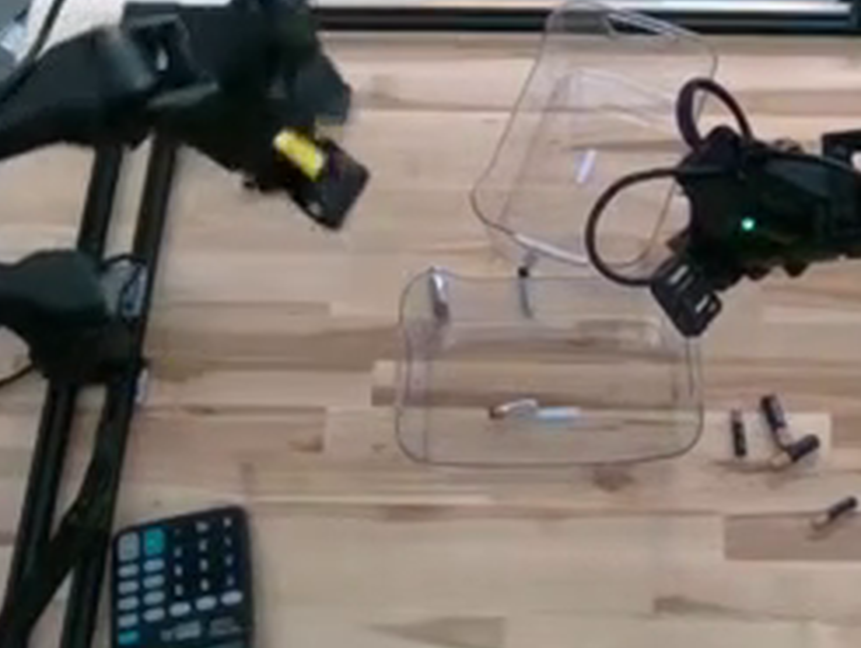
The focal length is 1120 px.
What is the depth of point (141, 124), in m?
0.747
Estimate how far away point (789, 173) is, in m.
0.692
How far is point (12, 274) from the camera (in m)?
0.880
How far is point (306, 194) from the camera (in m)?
0.846
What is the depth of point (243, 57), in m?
0.778
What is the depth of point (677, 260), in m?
0.802
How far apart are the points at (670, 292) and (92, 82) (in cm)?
41.4
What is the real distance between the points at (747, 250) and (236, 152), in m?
0.386
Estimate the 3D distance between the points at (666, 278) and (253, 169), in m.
0.328
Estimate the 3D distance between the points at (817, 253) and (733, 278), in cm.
9.1
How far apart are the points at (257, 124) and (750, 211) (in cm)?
37.9
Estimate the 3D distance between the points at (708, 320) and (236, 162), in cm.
37.2
